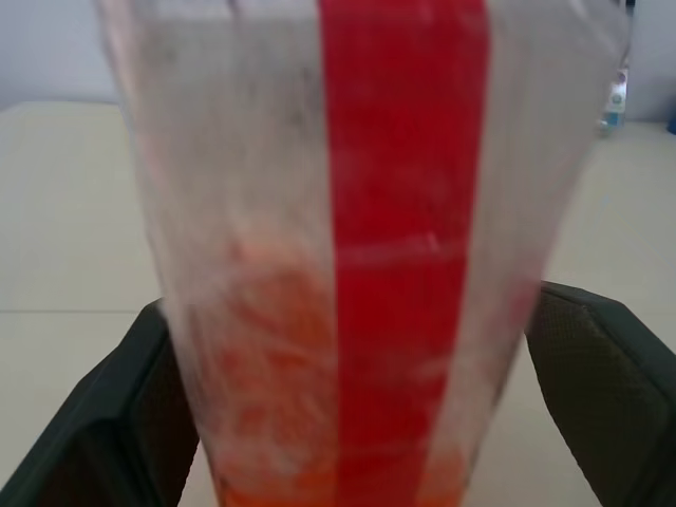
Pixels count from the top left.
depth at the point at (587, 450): 0.069m
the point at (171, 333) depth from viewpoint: 0.066m
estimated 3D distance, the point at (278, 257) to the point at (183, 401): 0.029m
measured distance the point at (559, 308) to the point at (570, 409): 0.018m
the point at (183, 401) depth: 0.066m
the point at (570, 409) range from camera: 0.073m
